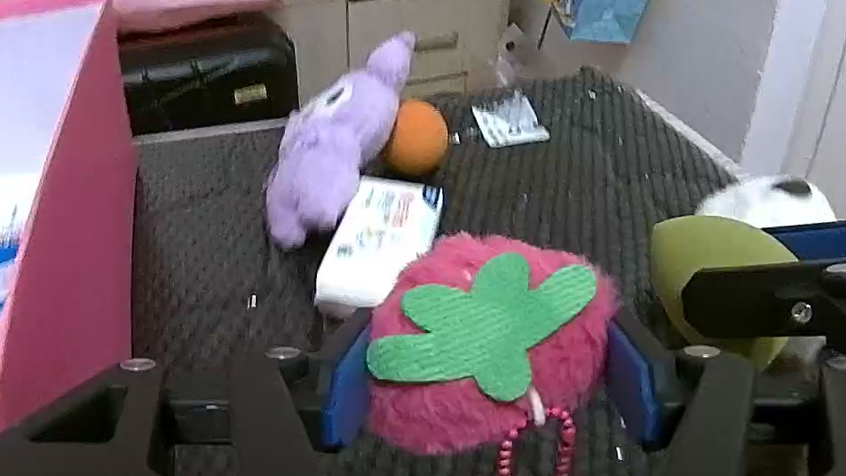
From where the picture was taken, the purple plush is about 31.7 cm away.
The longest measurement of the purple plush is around 12.0 cm.
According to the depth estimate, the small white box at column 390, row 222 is 29.8 cm from the camera.
